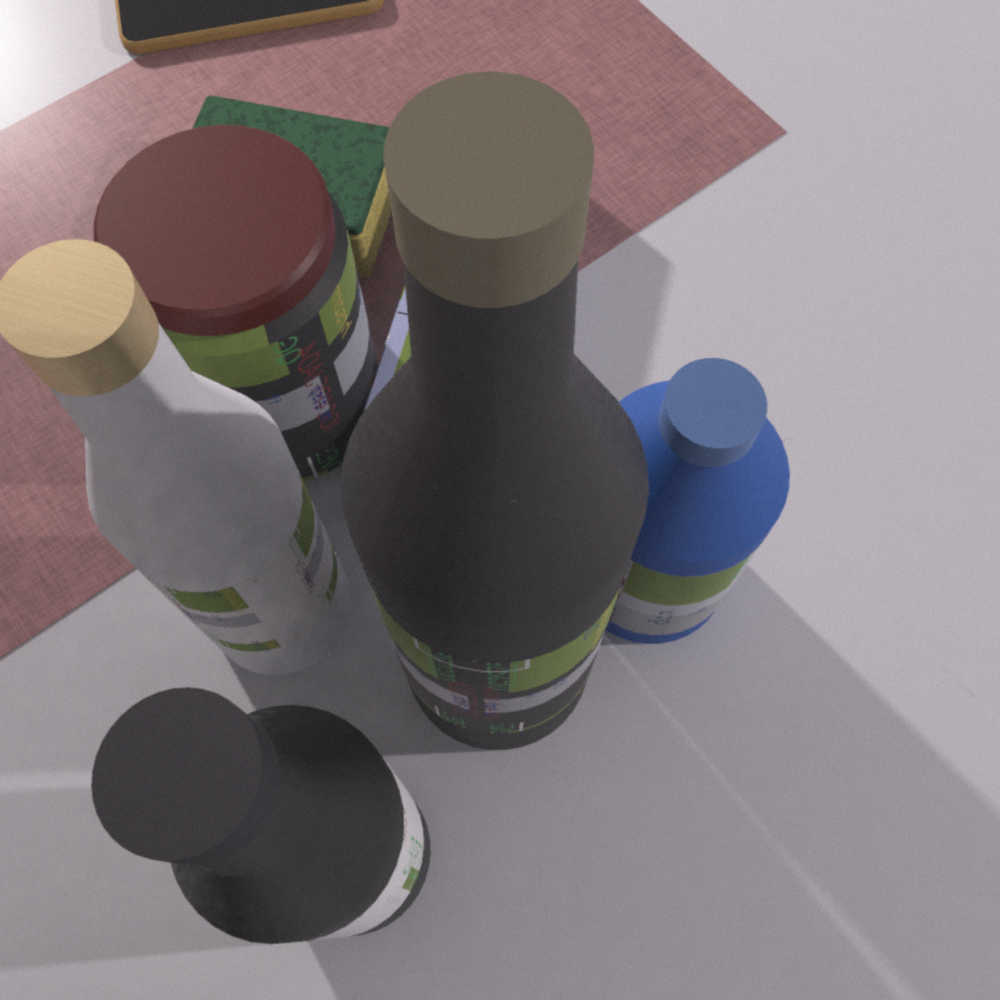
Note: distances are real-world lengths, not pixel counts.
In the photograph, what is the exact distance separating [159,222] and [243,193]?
0.030 m

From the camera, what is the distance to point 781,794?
401mm

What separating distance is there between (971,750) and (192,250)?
351mm

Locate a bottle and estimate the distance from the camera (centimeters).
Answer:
(698, 497), 31.4 centimeters

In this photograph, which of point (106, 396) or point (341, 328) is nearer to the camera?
point (106, 396)

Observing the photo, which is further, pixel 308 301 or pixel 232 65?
pixel 232 65

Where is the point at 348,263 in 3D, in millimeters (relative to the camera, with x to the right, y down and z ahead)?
(-54, -85, 363)

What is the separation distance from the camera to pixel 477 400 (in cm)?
18.2

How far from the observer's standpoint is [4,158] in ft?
1.714

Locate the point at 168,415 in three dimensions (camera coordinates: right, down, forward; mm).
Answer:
(-81, -21, 249)

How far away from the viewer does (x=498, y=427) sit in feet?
0.624

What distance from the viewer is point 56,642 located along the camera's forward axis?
16.75 inches

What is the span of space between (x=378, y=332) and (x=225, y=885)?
0.304 meters

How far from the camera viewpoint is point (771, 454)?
0.326 meters

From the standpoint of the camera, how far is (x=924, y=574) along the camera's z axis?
43.6cm

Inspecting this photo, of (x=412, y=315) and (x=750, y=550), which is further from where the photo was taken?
(x=750, y=550)

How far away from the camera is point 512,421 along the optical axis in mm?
189

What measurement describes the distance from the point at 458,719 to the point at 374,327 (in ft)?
0.680
